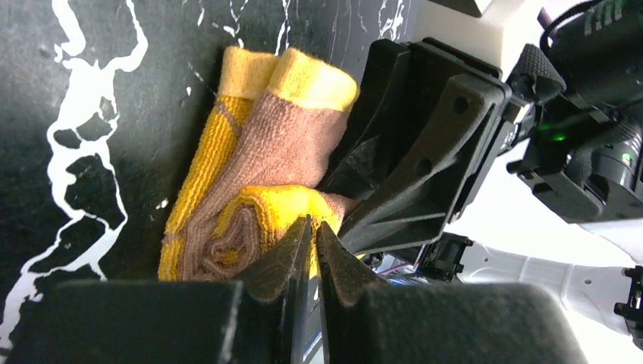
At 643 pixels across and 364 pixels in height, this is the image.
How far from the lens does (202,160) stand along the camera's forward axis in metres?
0.11

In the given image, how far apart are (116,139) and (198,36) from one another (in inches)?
1.54

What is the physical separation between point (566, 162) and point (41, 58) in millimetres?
263

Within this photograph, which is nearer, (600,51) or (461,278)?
(600,51)

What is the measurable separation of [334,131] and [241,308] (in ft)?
0.40

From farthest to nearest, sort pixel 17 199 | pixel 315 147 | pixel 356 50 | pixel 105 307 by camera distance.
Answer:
pixel 356 50 → pixel 315 147 → pixel 17 199 → pixel 105 307

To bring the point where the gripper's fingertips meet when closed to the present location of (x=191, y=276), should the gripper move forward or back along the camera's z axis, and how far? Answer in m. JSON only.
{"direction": "back", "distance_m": 0.027}

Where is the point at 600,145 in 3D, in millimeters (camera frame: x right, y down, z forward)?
(182, -26, 207)

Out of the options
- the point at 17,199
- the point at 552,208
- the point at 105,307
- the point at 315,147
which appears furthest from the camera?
the point at 552,208

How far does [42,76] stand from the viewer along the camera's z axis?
0.228 ft

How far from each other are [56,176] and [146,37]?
4.2 centimetres

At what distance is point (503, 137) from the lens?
16.8cm

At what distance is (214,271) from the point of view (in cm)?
12.2

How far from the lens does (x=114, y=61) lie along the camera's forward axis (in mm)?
81

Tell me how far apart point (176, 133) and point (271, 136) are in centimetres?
3.1

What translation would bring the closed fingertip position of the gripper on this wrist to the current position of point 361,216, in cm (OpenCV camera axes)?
(2.5, -0.3, 1.9)

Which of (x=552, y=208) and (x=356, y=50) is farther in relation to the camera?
(x=552, y=208)

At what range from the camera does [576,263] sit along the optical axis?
0.40m

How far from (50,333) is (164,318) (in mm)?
11

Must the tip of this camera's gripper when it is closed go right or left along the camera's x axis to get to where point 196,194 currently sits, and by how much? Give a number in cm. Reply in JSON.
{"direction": "left", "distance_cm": 3.9}

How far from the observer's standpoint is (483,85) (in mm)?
145

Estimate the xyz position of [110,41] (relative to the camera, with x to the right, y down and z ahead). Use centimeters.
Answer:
(-5.0, -3.5, 7.9)

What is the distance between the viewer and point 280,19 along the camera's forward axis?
12.9cm

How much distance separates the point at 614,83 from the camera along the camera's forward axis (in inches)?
6.72

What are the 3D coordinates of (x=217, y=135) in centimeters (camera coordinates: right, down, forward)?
(-3.3, -1.7, 11.1)

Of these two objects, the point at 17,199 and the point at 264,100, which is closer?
the point at 17,199

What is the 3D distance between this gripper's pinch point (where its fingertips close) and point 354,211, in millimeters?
38
